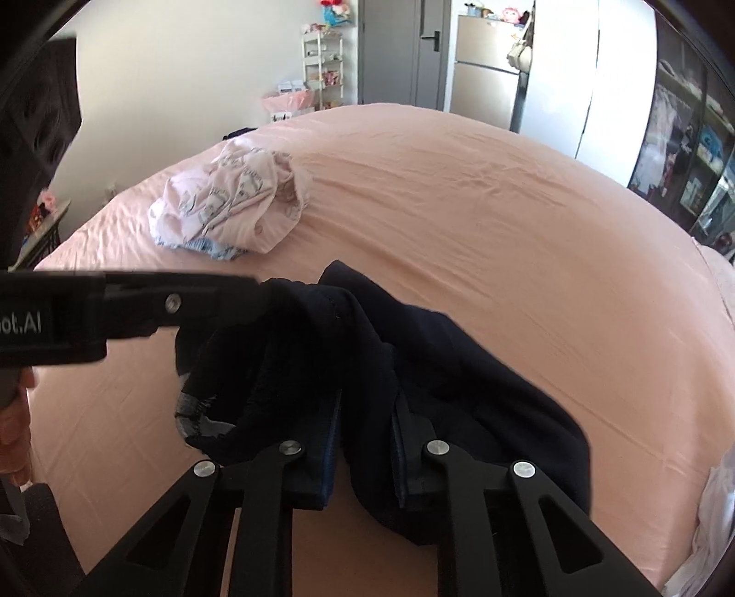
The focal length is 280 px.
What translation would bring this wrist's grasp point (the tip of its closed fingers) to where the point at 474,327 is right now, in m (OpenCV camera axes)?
(0.080, -0.030, 0.075)

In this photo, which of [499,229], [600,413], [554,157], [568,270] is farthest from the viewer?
[554,157]

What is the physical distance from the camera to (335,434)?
0.274ft

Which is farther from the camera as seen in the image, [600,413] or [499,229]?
[499,229]

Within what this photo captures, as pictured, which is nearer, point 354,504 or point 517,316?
point 354,504

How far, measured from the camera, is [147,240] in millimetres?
279

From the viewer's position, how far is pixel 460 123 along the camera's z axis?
72.3cm

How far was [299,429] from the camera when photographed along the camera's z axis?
3.33 inches

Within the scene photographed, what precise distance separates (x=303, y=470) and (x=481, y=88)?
6.556 feet

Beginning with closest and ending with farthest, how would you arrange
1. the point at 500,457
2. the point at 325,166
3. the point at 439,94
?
the point at 500,457
the point at 325,166
the point at 439,94

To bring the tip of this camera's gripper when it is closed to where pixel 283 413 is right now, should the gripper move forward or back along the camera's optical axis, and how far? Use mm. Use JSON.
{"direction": "back", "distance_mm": 22}

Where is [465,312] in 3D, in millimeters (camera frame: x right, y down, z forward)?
(76, -5, 214)

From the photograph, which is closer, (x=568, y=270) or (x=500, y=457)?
(x=500, y=457)

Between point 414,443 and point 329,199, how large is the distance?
321 millimetres

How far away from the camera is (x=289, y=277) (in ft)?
0.771

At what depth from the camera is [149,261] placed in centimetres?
25.3

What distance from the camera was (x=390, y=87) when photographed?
5.948ft

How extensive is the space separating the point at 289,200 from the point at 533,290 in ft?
0.829

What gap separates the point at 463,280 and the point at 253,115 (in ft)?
6.571

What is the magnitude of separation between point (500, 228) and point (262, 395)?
0.312m

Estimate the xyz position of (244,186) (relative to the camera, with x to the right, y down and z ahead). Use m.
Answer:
(-0.110, -0.117, 0.213)

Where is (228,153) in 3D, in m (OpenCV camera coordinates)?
(-0.167, -0.197, 0.264)

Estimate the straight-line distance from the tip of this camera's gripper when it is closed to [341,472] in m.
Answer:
0.050

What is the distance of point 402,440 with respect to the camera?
0.080 meters

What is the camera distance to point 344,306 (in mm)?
114

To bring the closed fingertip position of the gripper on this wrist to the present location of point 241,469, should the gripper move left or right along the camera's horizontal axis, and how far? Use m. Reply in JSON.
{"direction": "left", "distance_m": 0.038}

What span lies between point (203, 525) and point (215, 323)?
2.38 inches
